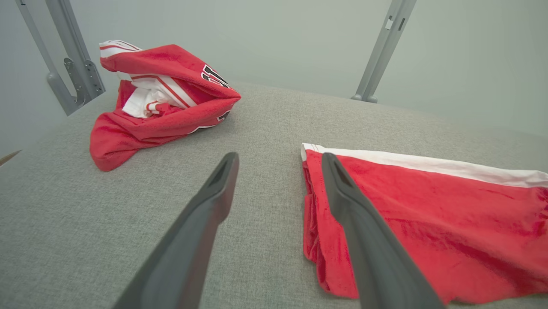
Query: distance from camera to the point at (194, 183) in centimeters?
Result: 21.2 centimetres.
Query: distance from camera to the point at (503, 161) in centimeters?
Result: 31.1 centimetres.
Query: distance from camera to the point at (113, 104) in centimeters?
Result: 30.8 centimetres.
